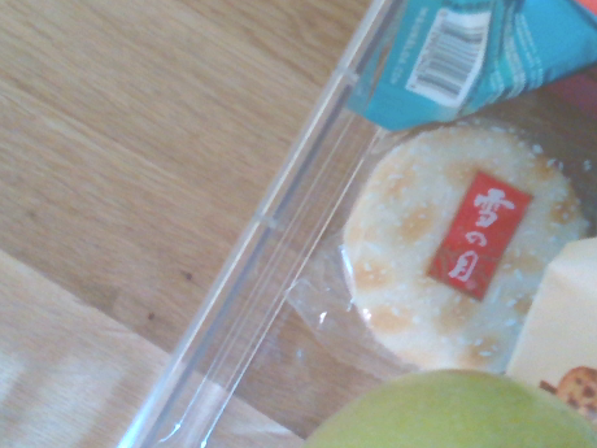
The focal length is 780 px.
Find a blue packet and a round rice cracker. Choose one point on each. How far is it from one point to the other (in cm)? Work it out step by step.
Blue packet: at (475, 39), depth ≈ 19.2 cm
Round rice cracker: at (456, 243), depth ≈ 22.7 cm
Offset across the image ≈ 5.3 cm
Depth offset = 22.7 - 19.2 = 3.5 cm
Distance = √(offset across the image² + depth offset²) = √(5.3² + 3.5²) = 6.4 cm
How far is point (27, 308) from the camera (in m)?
0.253
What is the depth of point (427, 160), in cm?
23.0
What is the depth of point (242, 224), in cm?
25.3
